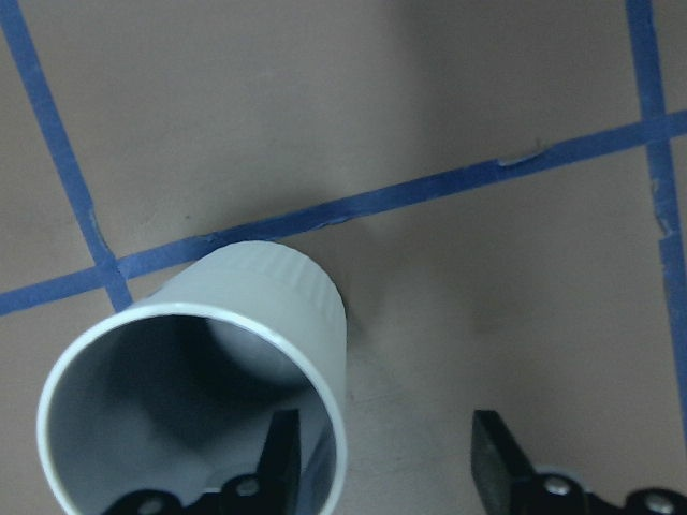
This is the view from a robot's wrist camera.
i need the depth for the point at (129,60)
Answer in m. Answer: Estimated at 0.201 m.
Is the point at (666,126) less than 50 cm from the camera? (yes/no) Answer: yes
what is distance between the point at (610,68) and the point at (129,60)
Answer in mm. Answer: It's about 192 mm.
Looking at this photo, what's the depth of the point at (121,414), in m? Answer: Depth: 0.168 m.
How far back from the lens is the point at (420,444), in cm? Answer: Depth: 23.8 cm.
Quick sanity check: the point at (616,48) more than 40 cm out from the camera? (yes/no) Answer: no
